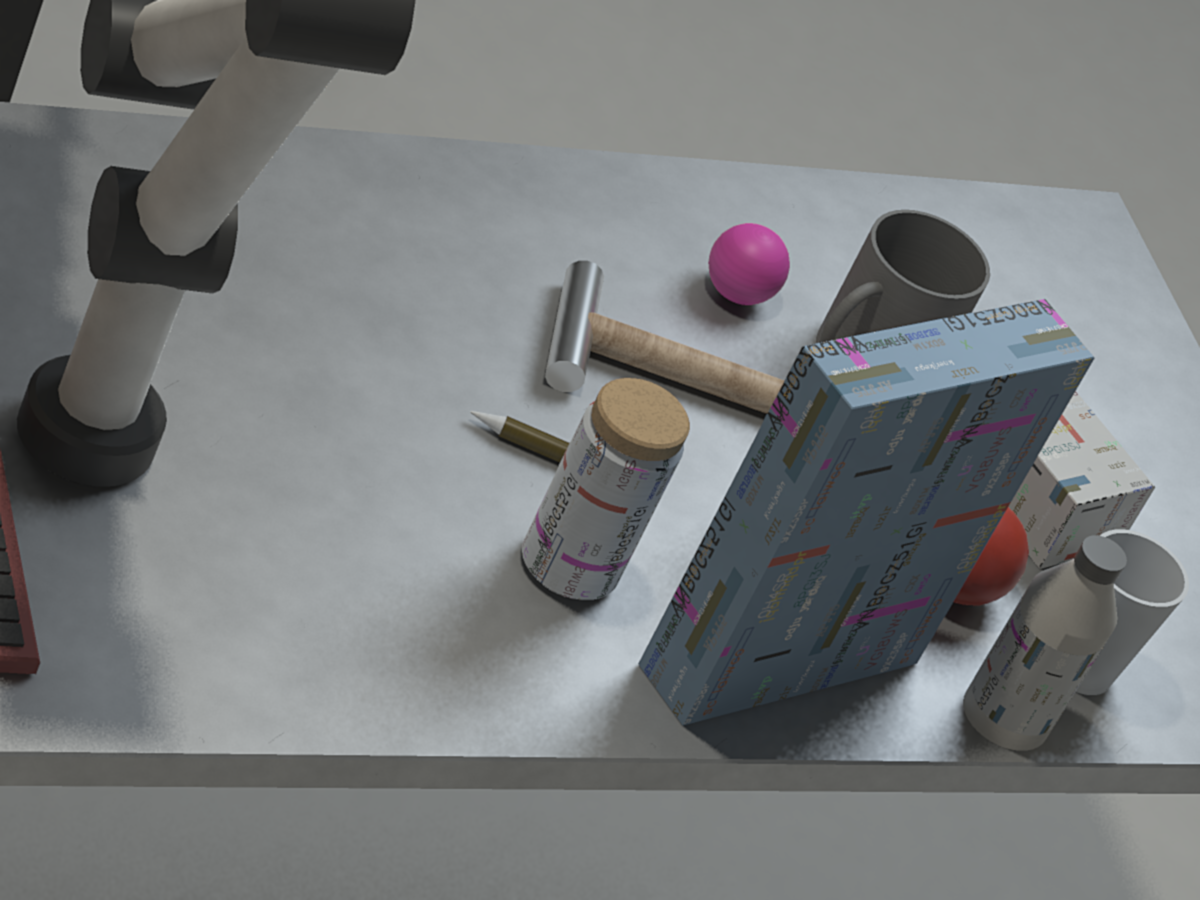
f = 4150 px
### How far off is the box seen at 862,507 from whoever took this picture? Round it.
248 centimetres

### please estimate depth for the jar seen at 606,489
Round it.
254 centimetres

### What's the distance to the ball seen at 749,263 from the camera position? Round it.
285 centimetres

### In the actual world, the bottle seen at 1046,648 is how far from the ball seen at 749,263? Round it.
40 centimetres

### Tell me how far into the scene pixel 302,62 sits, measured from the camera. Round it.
219 centimetres

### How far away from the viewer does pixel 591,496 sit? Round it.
255 centimetres

